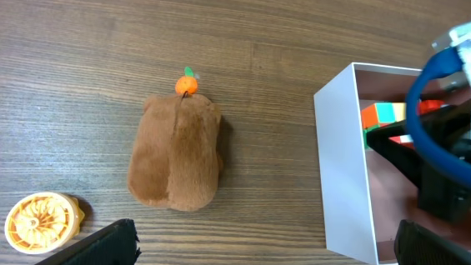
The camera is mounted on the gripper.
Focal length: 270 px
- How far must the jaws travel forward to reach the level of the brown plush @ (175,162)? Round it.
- 0.11 metres
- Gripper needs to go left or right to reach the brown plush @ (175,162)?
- left
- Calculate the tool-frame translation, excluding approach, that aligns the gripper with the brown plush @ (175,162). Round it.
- left: 0.07 metres / down: 0.04 metres
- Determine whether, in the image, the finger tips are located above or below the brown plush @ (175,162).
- below
